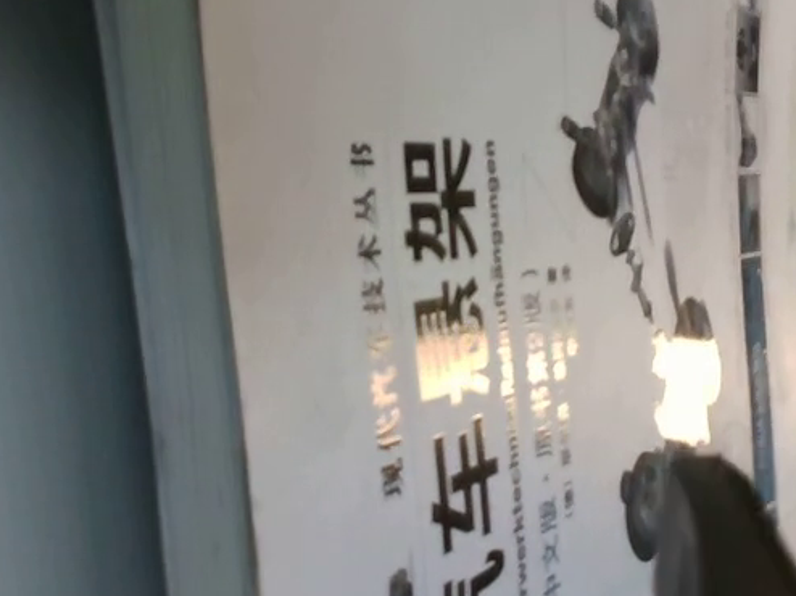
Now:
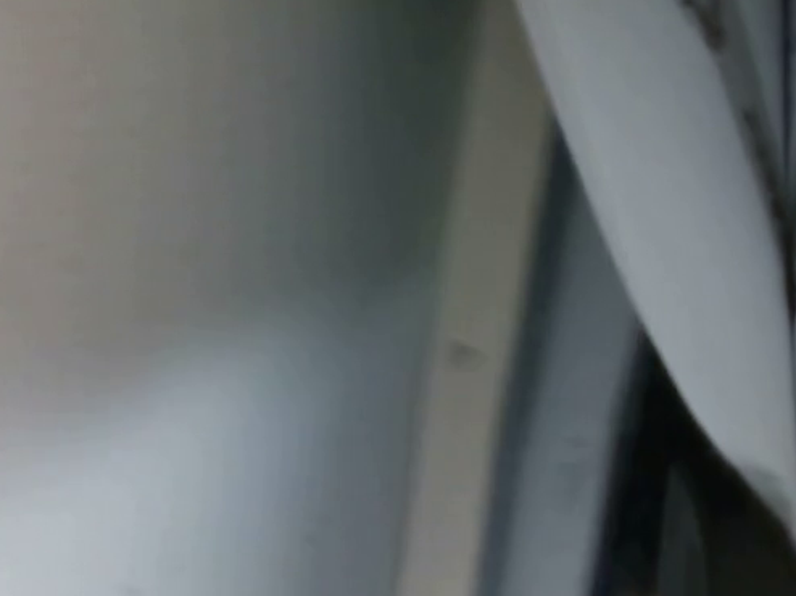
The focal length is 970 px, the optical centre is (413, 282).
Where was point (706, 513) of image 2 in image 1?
on the gripper
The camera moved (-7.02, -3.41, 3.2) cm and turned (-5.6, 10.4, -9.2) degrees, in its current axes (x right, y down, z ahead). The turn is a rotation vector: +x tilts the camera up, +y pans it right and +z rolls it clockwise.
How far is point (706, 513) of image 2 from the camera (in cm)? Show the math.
Same point in image 1: it moves with the camera, so can't triangulate
Depth by eye ≈ 9.6 cm
